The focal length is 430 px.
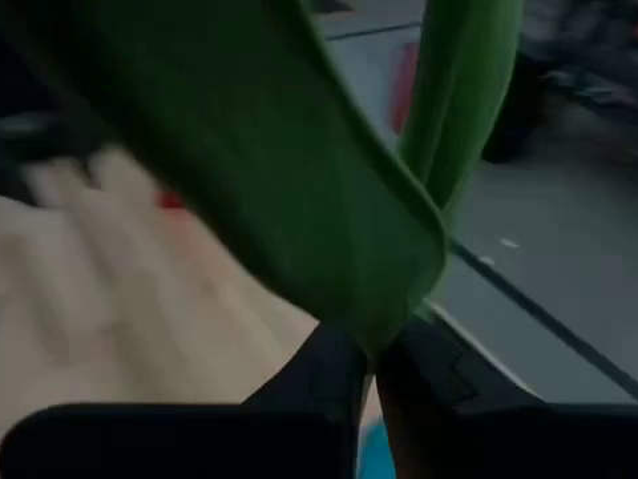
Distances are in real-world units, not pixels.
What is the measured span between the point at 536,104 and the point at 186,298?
6.991 ft

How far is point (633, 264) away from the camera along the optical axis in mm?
1834

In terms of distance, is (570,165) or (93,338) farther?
(570,165)

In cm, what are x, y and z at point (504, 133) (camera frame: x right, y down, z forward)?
(96.2, -54.7, 220.7)

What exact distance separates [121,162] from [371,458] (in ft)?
1.709

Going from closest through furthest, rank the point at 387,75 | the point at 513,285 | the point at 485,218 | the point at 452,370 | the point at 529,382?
the point at 452,370, the point at 529,382, the point at 513,285, the point at 485,218, the point at 387,75

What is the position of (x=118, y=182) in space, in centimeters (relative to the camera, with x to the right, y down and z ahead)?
(-26.8, -7.6, 58.3)

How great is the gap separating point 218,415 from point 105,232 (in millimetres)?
539

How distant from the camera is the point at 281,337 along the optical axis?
439 mm

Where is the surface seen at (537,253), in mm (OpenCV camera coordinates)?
(940, 61, 1823)

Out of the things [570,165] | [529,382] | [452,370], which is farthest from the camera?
[570,165]

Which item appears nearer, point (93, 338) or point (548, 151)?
point (93, 338)

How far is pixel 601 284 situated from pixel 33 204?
199.0 cm

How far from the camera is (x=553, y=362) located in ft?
4.773

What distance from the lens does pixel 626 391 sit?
1396mm

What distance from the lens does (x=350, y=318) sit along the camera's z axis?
0.082 meters

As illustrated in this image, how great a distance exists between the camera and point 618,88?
2.404 m

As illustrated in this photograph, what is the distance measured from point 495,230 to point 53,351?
5.998 feet

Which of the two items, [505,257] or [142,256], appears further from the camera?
[505,257]

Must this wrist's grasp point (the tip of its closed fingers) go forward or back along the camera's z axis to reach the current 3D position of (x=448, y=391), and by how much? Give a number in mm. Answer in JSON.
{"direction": "back", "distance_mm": 47}

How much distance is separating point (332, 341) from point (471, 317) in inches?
63.16

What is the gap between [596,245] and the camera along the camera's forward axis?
190.4 cm

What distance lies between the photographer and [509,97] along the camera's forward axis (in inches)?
82.69

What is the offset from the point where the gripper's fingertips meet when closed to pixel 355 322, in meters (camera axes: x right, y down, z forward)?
(-0.006, -0.003, -0.027)

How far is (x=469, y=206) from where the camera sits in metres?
2.010

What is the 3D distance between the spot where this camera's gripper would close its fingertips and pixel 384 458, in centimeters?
22.2

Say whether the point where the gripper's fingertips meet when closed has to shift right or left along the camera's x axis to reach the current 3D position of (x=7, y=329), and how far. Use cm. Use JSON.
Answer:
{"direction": "left", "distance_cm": 30.9}
